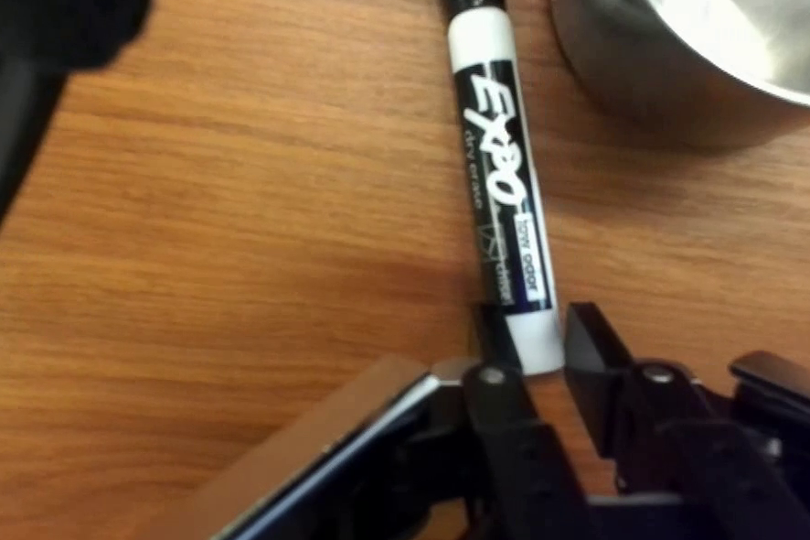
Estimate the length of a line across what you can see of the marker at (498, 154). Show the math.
Physical span ≈ 1.7 cm
Edge pixels: (466, 160), (530, 150)
Span in the image = √((530 - 466)² + (160 - 150)²) = 65 px
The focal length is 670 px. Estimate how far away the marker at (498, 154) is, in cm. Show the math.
Depth = focal length · physical span / span in the image = 670 · 1.7 / 65 = 17.5 cm
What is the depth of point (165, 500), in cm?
19.8
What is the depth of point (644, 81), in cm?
15.2
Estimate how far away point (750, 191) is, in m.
0.192
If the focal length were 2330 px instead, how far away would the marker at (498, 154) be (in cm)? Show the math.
Depth = focal length · physical span / span in the image = 2330 · 1.7 / 65 = 60.9 cm
